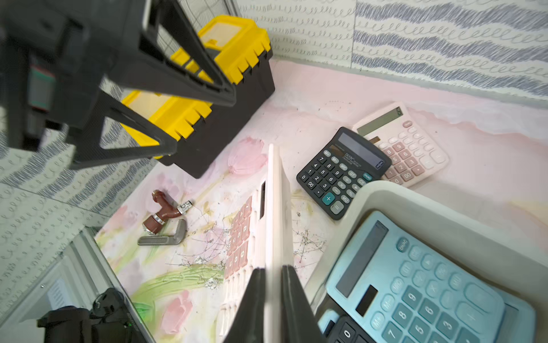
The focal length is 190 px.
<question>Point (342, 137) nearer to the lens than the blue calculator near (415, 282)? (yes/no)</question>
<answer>no</answer>
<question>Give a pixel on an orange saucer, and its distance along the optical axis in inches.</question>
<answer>The camera can't see the orange saucer from here.</answer>
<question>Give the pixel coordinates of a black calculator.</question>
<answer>(341, 172)</answer>
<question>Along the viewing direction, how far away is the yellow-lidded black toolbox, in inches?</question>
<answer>about 16.1 in</answer>
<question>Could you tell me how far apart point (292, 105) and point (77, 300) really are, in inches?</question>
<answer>about 25.7 in</answer>
